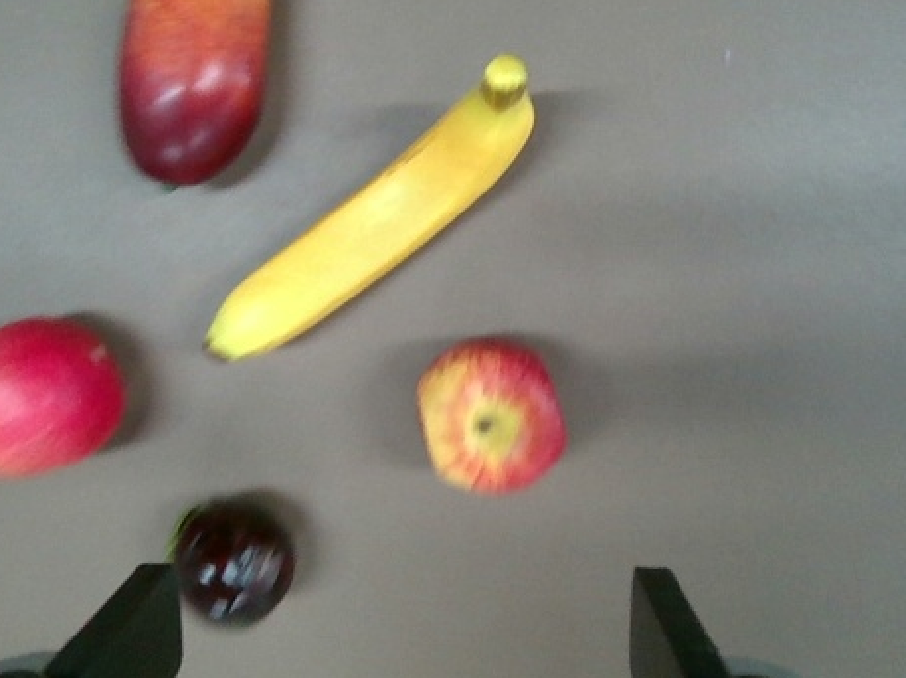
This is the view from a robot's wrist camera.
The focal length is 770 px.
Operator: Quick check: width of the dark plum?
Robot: Maybe 5.6 cm.
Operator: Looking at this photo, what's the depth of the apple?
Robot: Its depth is about 34.0 cm.
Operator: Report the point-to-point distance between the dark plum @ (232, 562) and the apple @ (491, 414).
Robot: It's about 14.6 cm.
